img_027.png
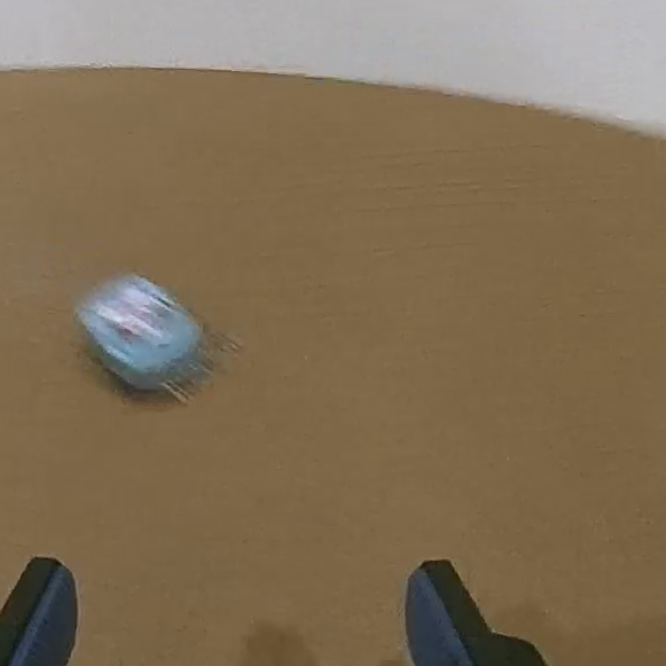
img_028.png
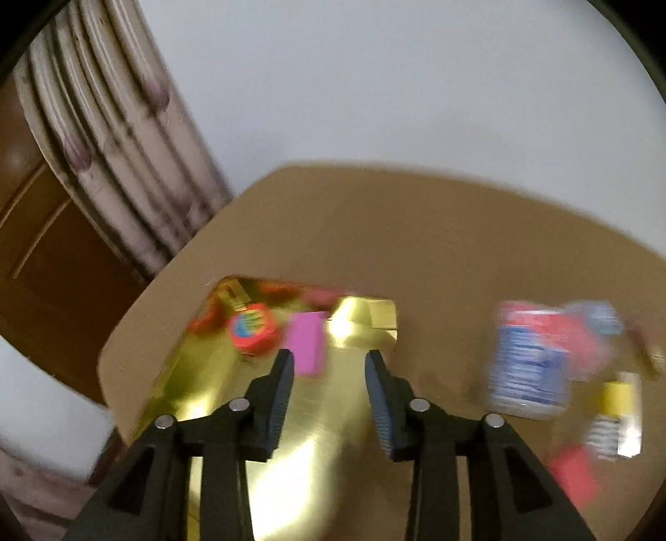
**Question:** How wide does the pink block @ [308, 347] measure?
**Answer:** approximately 0.041 m

